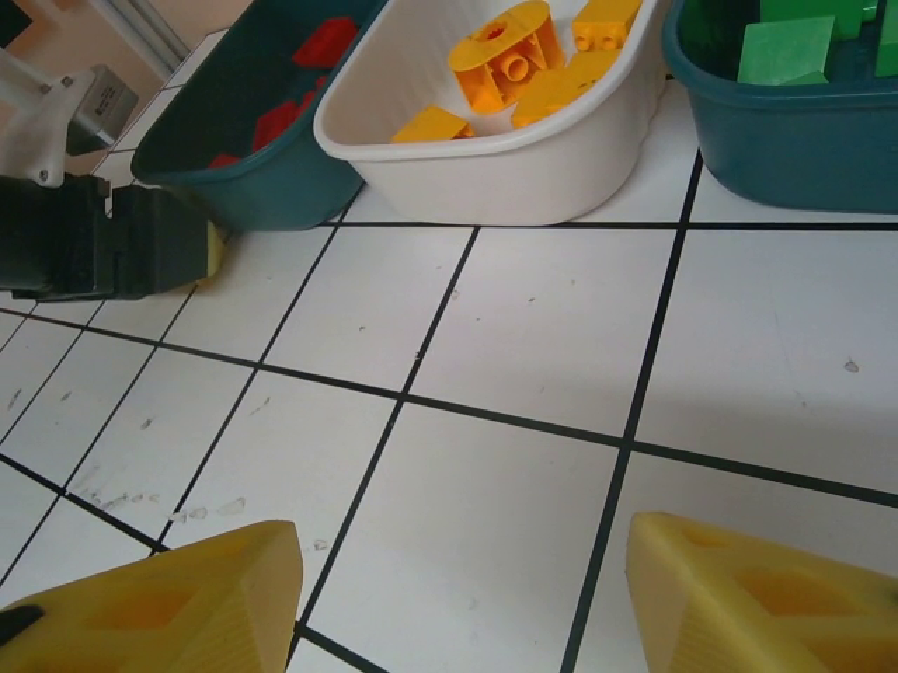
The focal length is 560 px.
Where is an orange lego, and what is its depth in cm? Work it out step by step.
Pixel: (494, 63)
Edge pixels: (462, 88), (553, 28)
Apparent size = sqrt((553 - 462)^2 + (88 - 28)^2) = 109 px
Real size: about 5.9 cm
Distance from the camera = focal length * real size / apparent size = 560 * 5.9 / 109 = 30.3 cm
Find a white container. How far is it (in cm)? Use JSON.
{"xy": [550, 171], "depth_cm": 22.4}
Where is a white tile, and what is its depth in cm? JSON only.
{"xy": [463, 560], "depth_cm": 19.8}
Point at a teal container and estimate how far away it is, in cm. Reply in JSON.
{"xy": [288, 185], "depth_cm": 30.7}
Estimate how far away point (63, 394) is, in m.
0.372
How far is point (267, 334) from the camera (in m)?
0.313
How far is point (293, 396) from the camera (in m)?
0.278
